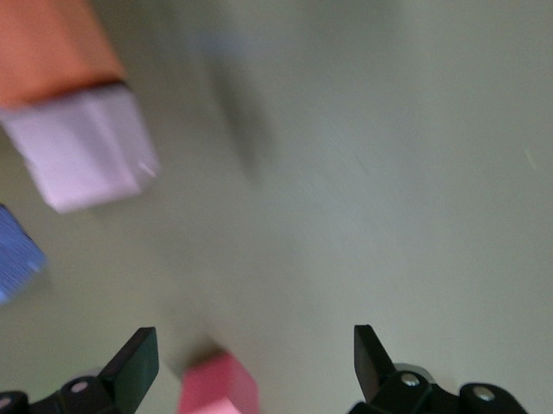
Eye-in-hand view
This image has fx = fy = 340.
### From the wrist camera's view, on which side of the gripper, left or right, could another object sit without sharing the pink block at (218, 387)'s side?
right

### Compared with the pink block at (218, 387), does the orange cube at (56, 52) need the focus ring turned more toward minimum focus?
yes

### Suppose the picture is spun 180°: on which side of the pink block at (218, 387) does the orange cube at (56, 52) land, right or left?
right

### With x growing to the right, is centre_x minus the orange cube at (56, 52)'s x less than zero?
no

